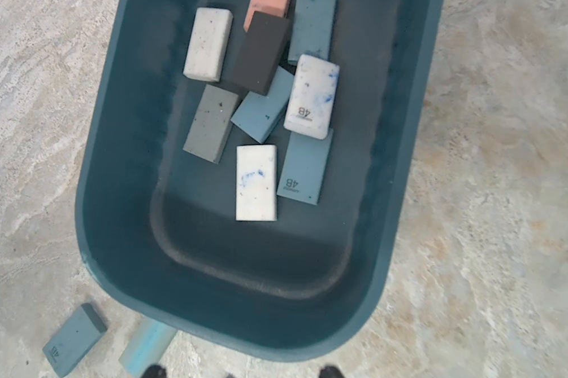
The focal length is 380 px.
If a line-scan sensor read this frame column by column starting from the right edge, which would it capture first, the grey-blue eraser at x=83, y=330 or the white eraser at x=309, y=111?
The white eraser
In 'from the camera, the grey-blue eraser at x=83, y=330 is on the ___ of the white eraser at x=309, y=111', which option is correct, right or left?
Left
